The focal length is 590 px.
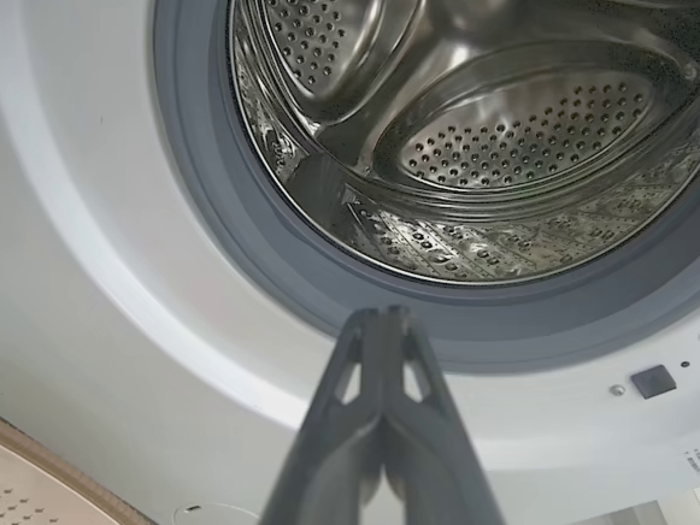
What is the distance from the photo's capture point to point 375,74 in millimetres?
680

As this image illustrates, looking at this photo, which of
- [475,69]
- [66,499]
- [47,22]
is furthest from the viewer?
[475,69]

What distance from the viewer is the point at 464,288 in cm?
43.9

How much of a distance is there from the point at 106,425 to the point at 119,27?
0.311m

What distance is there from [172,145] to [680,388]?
349 mm

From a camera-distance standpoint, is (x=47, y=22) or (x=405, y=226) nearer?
(x=47, y=22)

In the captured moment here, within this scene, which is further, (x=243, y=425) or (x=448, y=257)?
(x=448, y=257)

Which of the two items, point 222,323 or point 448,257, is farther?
point 448,257

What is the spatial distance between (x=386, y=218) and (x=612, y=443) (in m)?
0.398

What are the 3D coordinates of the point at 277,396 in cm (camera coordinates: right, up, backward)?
(-5.3, -10.0, -44.0)

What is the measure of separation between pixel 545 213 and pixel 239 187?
0.438 metres

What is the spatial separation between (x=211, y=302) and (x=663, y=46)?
0.523 meters

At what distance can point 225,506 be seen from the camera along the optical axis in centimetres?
52.0

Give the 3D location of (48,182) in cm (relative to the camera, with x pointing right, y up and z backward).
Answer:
(-17.7, 4.7, -36.4)

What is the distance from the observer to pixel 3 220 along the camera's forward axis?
14.91 inches

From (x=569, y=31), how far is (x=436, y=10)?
0.458 feet

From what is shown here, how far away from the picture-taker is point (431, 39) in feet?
2.116

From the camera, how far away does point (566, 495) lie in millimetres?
424

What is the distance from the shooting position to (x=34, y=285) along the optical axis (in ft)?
1.332

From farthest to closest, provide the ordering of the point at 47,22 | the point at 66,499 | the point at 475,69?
the point at 475,69 → the point at 66,499 → the point at 47,22

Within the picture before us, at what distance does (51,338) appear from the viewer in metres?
0.434

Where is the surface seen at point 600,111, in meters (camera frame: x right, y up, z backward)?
(0.282, 0.171, -0.662)

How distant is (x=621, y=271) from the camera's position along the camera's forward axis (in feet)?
1.227
